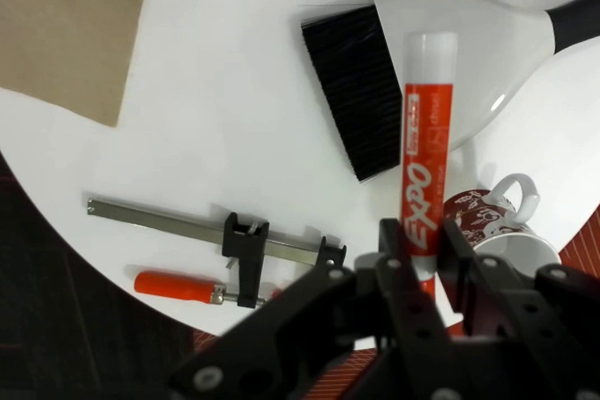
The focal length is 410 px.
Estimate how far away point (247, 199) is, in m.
0.407
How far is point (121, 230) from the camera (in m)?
0.418
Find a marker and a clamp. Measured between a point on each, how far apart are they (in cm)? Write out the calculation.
Marker: at (426, 144), depth ~ 14.4 cm
Clamp: at (245, 250), depth ~ 40.7 cm
Gap in the image plane ~ 14.4 cm
Depth gap = 40.7 - 14.4 = 26.3 cm
Straight-line distance = sqrt(gap in the image plane**2 + depth gap**2) = sqrt(14.4**2 + 26.3**2) = 30.0 cm
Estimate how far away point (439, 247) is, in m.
0.161
